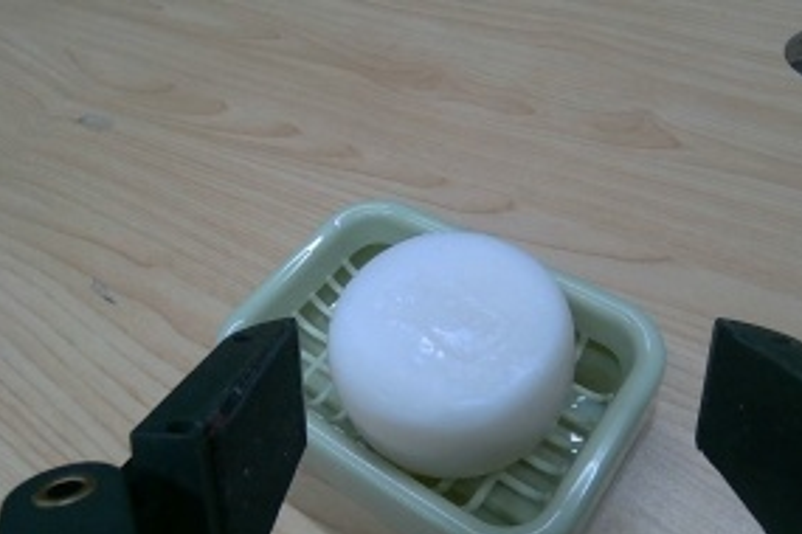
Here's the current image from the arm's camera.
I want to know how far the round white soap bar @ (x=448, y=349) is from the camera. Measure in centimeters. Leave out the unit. 15.1
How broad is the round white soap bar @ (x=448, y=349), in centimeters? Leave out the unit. 6.3
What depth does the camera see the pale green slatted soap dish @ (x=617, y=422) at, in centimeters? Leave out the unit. 15.6
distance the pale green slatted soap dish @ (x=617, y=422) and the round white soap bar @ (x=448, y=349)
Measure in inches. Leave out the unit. 1.9
